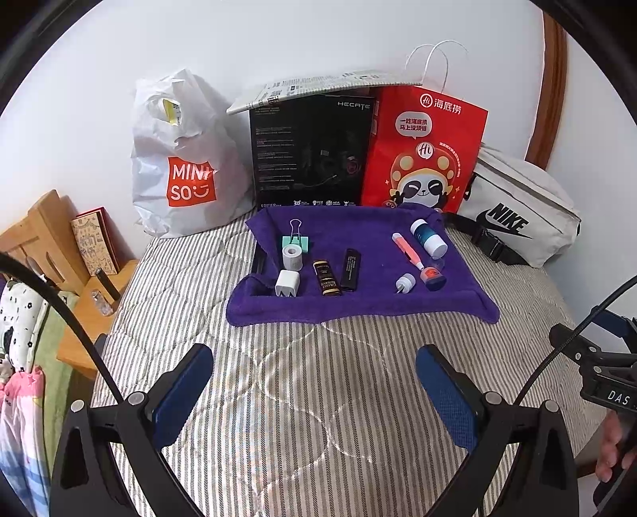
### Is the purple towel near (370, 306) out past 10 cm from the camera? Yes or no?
Yes.

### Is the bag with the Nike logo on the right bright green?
No, it is white and black.

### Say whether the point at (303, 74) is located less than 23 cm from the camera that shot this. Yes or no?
No.

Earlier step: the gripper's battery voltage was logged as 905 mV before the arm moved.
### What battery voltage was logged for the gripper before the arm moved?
The logged battery voltage was 905 mV.

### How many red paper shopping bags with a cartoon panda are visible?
One.

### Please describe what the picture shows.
The picture shows a striped bed on which a purple cloth holds several small items, with shopping bags, a black box and a Nike bag arranged behind it.

